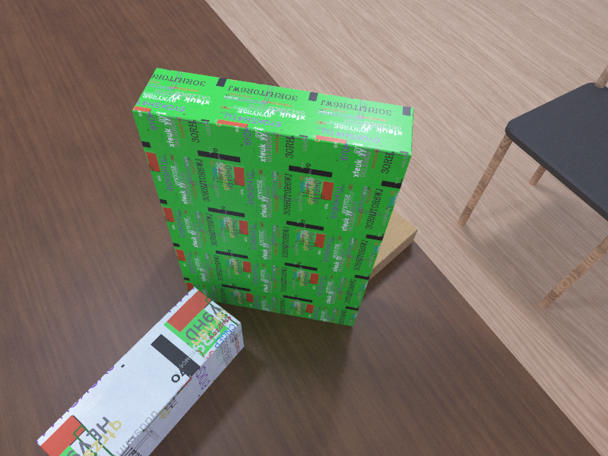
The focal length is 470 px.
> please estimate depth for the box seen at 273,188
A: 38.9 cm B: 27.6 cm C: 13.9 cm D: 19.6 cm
A
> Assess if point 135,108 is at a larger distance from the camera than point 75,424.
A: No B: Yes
A
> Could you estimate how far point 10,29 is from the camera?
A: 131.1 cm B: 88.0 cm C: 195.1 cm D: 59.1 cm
B
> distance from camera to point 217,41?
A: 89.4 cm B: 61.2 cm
A
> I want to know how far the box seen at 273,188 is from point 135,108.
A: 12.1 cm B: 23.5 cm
A
